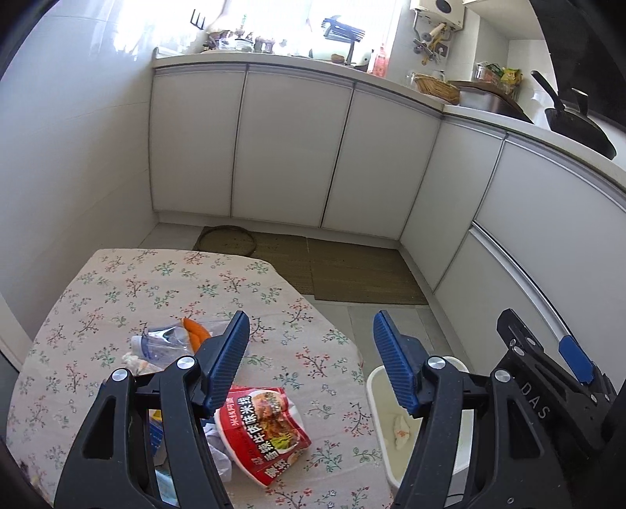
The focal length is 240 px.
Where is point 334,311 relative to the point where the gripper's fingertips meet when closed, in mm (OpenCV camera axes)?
(74, 149, 666)

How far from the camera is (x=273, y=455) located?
18.8 cm

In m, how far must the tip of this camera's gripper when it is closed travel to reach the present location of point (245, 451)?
0.188

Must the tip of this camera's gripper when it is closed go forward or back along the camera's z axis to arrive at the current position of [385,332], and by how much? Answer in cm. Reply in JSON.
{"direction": "back", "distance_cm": 2.9}

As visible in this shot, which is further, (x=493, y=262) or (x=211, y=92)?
(x=211, y=92)

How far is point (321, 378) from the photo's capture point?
1.068 feet

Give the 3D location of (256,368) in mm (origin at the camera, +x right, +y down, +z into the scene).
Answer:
(-83, 163, 318)

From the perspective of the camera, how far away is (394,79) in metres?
1.107

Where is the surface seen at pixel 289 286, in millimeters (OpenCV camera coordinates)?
(-46, 61, 483)

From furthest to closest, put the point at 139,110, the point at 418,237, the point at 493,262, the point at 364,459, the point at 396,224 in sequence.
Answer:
1. the point at 396,224
2. the point at 418,237
3. the point at 139,110
4. the point at 493,262
5. the point at 364,459

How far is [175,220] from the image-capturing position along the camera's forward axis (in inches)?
39.44

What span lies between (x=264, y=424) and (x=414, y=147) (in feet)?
3.365

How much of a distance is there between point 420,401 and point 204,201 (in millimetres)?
1050

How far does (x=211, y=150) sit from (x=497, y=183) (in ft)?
3.282

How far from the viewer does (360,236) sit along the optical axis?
3.702ft

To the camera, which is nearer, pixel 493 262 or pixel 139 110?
pixel 493 262

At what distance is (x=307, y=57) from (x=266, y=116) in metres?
0.676

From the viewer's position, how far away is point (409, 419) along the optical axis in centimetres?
46.7

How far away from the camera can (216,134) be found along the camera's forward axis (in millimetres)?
781

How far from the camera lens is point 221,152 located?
82.5cm

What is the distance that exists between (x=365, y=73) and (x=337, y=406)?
962 mm

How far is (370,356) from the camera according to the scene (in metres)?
0.668

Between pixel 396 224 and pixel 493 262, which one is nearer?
pixel 493 262

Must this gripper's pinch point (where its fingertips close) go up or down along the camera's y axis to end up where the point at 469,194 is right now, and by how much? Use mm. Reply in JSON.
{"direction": "up", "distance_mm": 241}

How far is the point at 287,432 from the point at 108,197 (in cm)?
85.2

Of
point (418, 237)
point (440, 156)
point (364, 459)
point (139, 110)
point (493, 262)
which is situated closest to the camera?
point (364, 459)

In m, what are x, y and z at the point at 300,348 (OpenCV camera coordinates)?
(-0.020, 0.145, 0.362)
